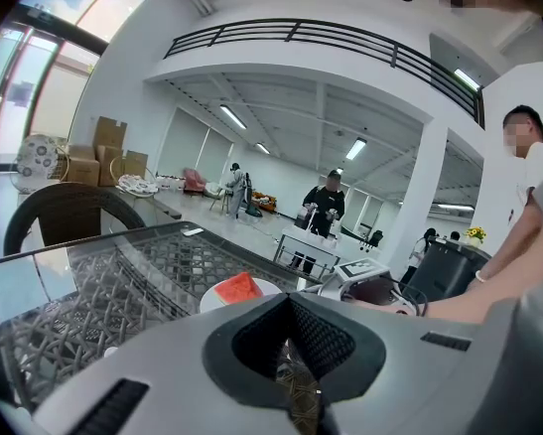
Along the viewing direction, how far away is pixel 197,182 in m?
4.47 m
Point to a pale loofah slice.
I can't see the pale loofah slice here.
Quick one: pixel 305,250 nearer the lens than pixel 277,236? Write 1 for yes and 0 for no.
1
